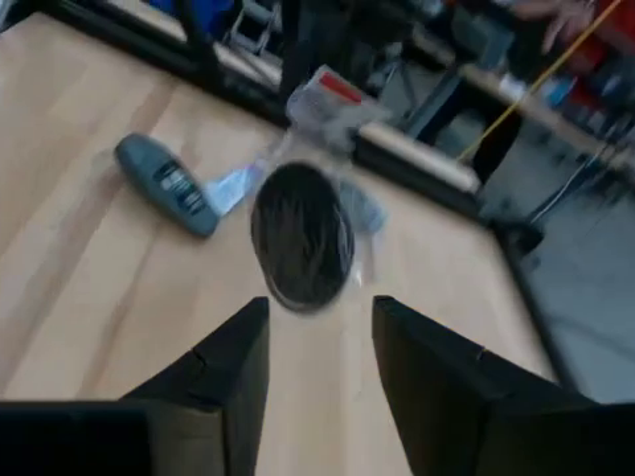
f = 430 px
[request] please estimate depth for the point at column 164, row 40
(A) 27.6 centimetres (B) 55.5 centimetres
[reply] B
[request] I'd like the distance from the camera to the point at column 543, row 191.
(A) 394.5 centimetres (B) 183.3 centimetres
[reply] A
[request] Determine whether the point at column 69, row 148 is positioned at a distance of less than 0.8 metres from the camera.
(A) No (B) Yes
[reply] B
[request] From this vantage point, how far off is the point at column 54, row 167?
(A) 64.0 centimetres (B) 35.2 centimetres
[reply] B
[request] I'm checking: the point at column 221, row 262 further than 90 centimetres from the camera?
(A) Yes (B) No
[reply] B
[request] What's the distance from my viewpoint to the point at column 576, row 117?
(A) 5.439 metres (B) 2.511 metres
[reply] B
